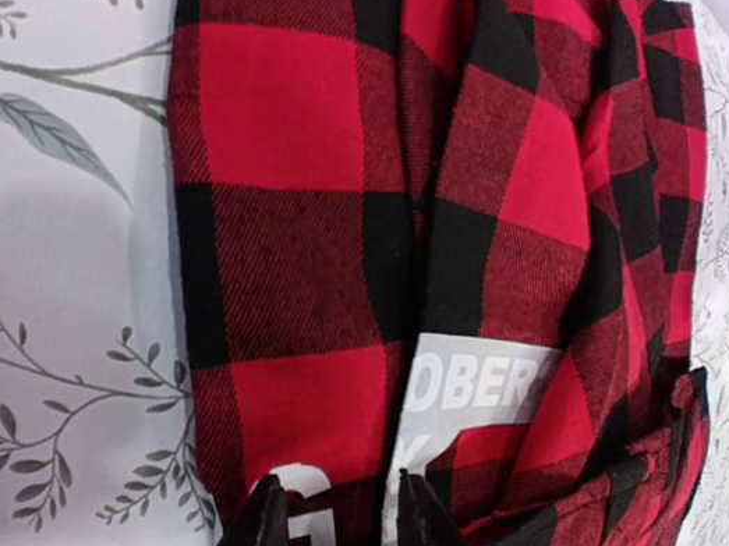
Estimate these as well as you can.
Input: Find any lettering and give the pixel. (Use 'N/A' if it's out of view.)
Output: (322, 536)
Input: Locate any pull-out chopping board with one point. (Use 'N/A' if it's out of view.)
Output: N/A
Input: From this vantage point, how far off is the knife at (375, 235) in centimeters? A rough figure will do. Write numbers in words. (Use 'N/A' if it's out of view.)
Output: N/A
